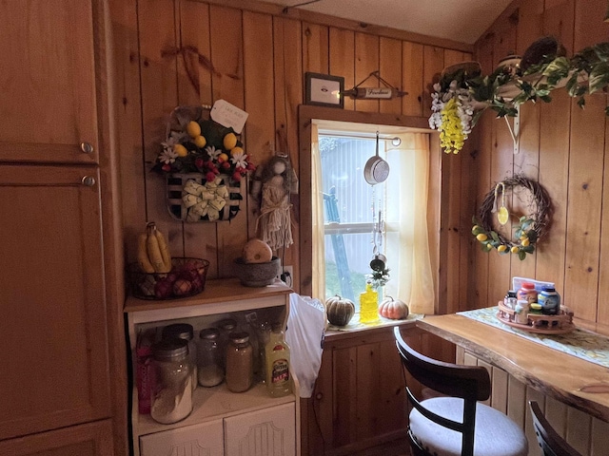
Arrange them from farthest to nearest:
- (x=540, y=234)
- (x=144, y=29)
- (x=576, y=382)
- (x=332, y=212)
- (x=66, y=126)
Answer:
(x=332, y=212) > (x=540, y=234) > (x=144, y=29) > (x=576, y=382) > (x=66, y=126)

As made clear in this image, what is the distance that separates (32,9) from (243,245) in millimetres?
1047

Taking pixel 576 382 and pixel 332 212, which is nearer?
pixel 576 382

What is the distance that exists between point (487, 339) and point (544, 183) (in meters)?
0.87

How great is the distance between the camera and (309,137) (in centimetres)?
180

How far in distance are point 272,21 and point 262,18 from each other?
0.05 m

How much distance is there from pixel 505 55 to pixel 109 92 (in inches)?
76.3

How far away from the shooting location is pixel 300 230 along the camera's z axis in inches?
71.4

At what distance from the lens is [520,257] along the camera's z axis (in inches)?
73.9

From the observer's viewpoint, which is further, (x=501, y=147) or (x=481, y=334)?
(x=501, y=147)

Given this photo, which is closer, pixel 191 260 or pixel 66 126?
pixel 66 126

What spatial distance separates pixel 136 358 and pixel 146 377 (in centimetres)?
7

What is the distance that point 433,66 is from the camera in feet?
6.88

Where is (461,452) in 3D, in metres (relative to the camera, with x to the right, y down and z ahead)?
(0.49, 0.71, 1.20)

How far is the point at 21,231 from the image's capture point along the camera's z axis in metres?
0.96

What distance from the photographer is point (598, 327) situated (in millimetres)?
1652

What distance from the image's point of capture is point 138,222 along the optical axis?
152 cm

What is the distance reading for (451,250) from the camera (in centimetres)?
223

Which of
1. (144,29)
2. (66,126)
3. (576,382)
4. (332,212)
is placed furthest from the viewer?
(332,212)

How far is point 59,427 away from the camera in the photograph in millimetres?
1021

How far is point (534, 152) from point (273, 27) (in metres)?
1.40

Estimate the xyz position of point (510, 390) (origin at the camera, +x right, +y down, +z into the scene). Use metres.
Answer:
(0.84, 0.66, 1.56)

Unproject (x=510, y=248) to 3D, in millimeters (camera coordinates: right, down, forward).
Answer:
(1047, 104, 1942)
